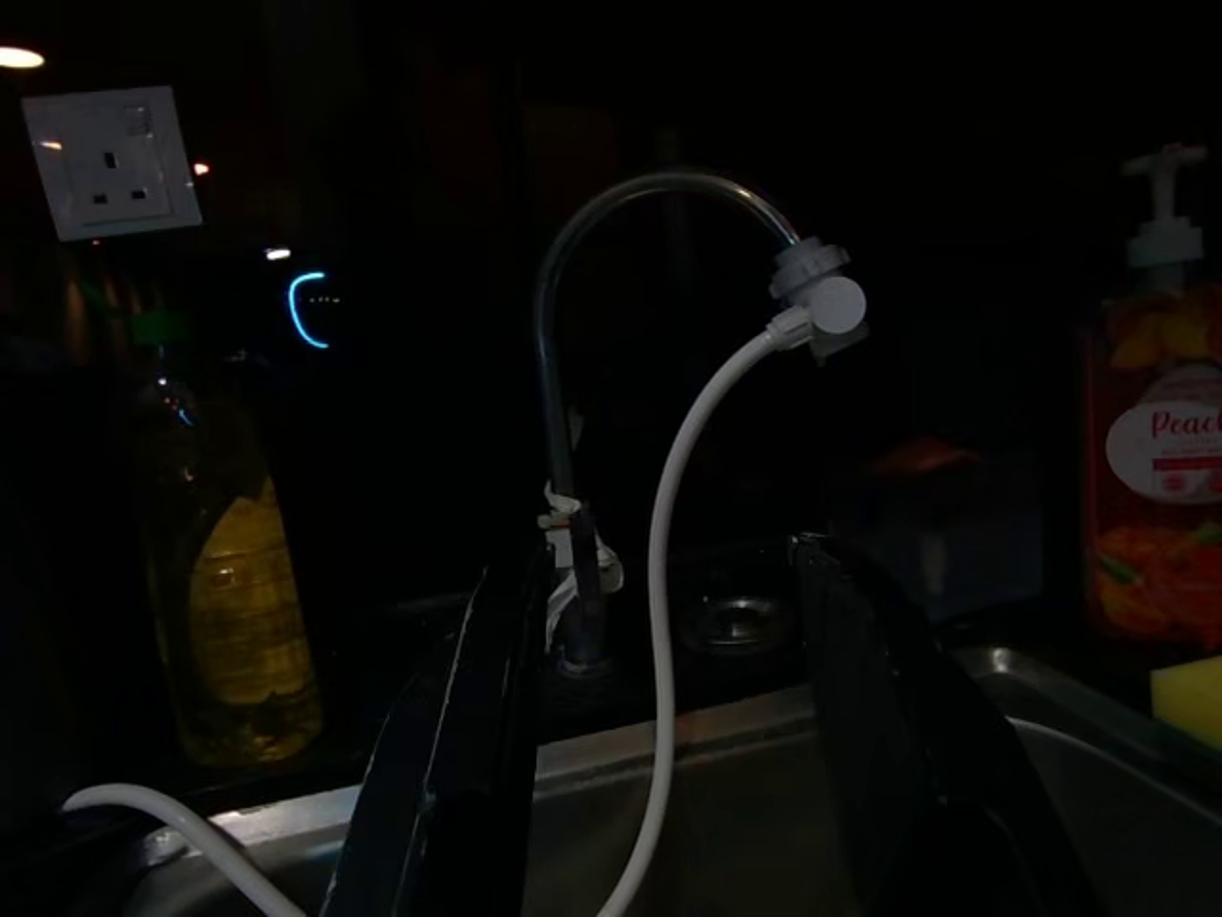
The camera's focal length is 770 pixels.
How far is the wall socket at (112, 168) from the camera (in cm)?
43.1
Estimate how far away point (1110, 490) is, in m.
0.434
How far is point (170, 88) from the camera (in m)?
0.451
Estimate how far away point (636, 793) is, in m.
0.434
